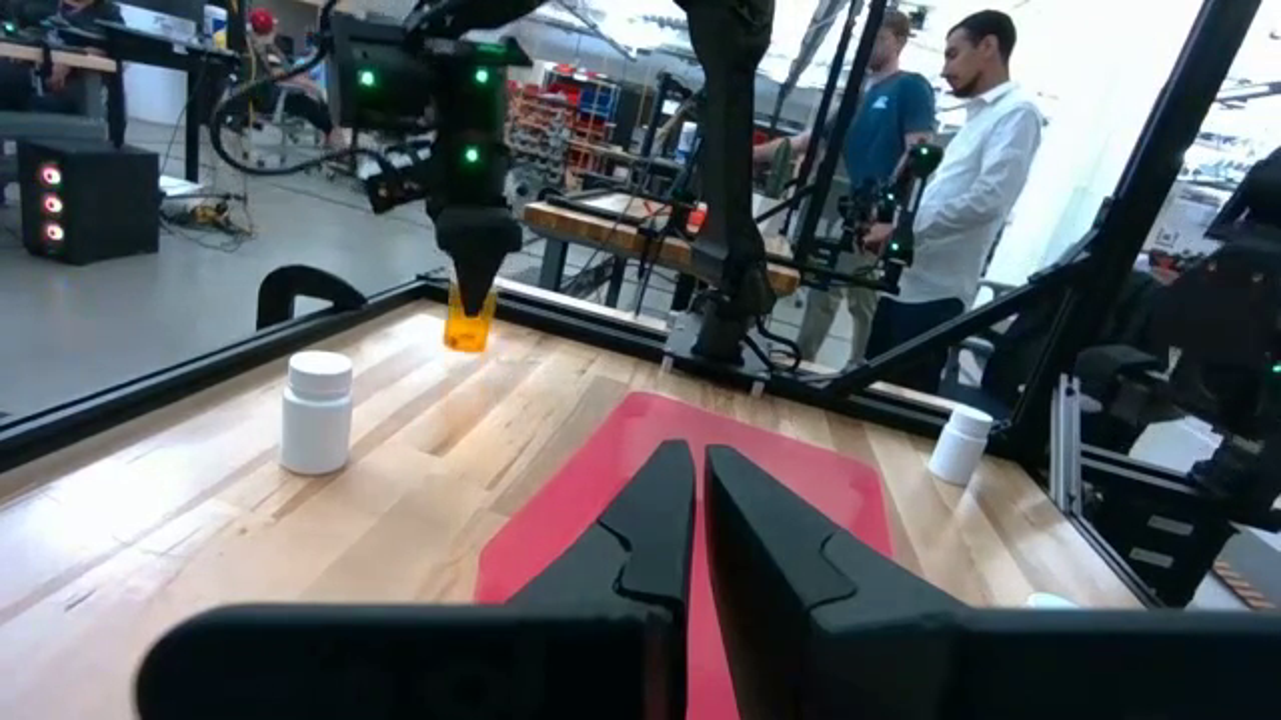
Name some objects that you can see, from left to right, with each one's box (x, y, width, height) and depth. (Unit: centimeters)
- wooden workbench: [0, 304, 1137, 416]; 32.1 cm
- black speaker box: [18, 140, 142, 126]; 267.2 cm
- white pill bottle: [280, 350, 72, 126]; 39.2 cm
- white pill bottle: [929, 406, 64, 80]; 61.8 cm

